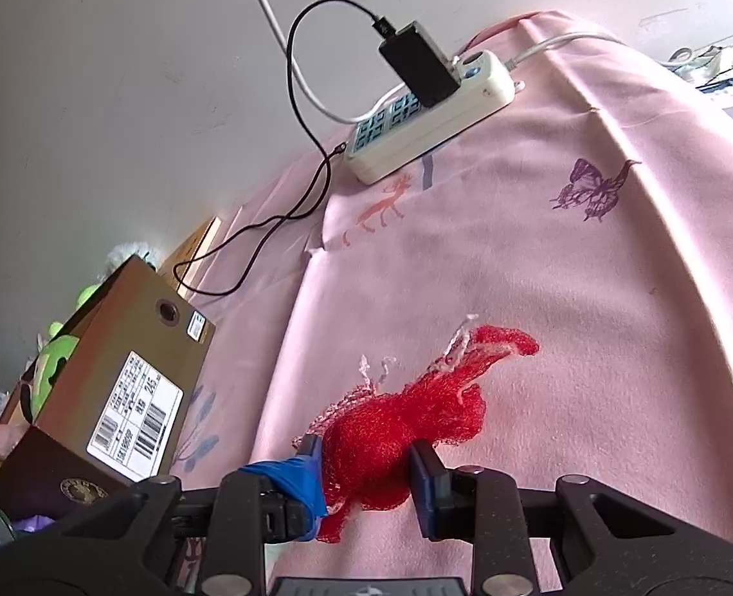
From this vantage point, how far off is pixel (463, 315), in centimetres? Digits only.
24.2

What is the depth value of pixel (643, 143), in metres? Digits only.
0.231

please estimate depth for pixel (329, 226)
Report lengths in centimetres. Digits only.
41.9

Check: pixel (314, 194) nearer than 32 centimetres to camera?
no

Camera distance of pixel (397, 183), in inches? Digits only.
15.8

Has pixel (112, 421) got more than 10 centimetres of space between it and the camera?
yes

